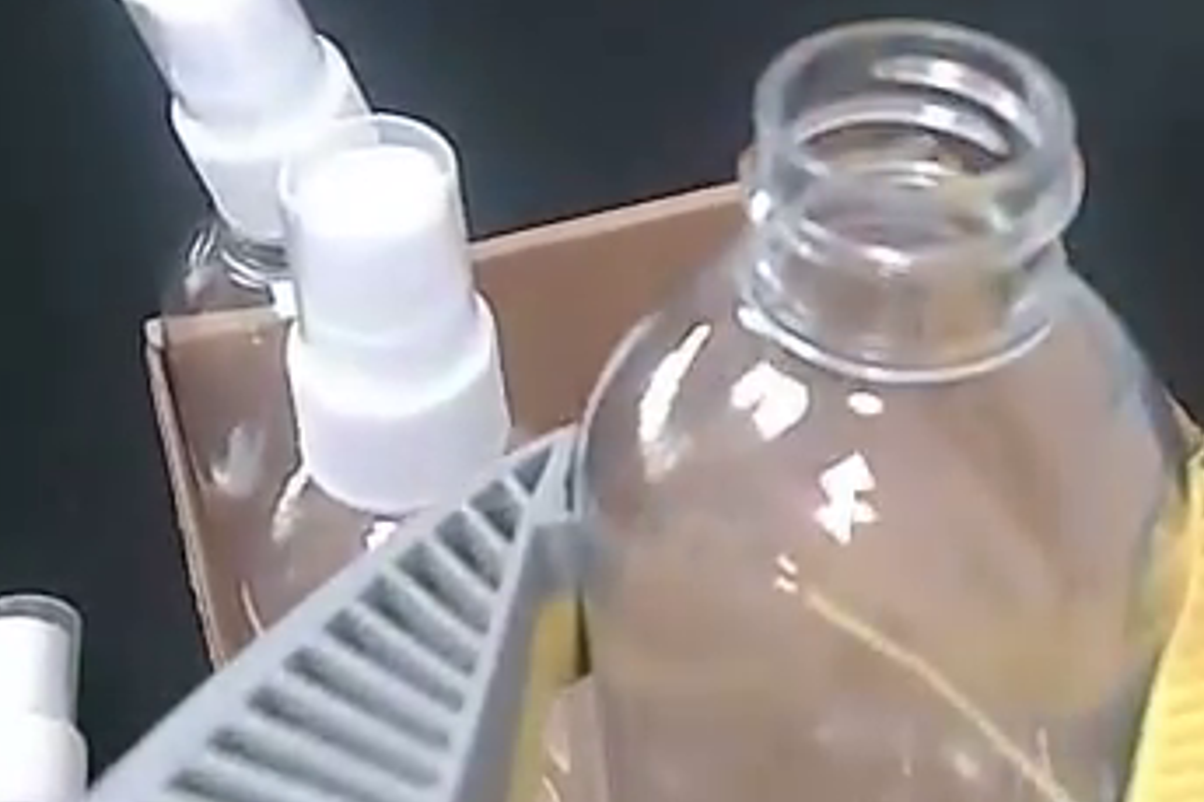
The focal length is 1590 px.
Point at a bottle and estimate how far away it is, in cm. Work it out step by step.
Position in the image: (393, 341)
Opposite edges: (288, 368), (500, 389)
Span in pixels = √((500 - 288)² + (389 - 368)²) = 213 px
Actual span ≈ 2.4 cm
Depth = focal length · actual span / span in pixels = 1590 · 2.4 / 213 = 17.9 cm
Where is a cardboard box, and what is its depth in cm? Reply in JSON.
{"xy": [565, 288], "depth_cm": 31.6}
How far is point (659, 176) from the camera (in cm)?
39.2
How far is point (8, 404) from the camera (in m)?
0.32
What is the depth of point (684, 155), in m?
0.40
